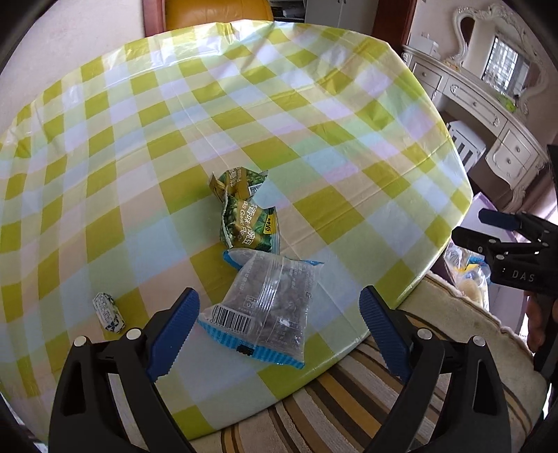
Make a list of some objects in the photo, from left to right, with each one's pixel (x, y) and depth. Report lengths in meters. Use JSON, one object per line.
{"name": "white wrapped candy", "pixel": [108, 315], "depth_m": 0.123}
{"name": "green snack packet", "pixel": [242, 183], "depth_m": 0.181}
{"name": "green snack packet", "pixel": [245, 224], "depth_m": 0.166}
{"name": "clear plastic snack bag", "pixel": [262, 315], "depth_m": 0.123}

